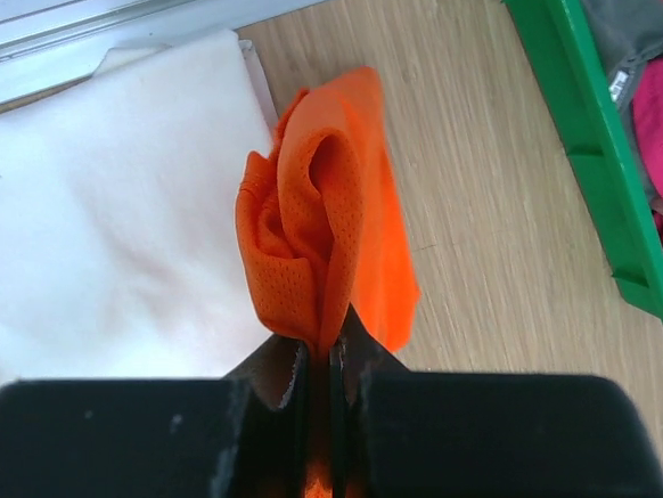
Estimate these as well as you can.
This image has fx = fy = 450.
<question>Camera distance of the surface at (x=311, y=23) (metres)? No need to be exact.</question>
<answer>0.28 metres</answer>
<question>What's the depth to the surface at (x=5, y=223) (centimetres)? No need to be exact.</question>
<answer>23 centimetres</answer>
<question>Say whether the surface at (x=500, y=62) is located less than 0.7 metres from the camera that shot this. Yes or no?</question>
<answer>Yes</answer>
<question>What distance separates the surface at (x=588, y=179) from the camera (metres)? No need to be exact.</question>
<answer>0.35 metres</answer>
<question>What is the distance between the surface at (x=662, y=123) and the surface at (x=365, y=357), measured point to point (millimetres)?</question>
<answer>338 millimetres</answer>
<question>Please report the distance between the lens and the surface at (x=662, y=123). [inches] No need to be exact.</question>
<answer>12 inches</answer>
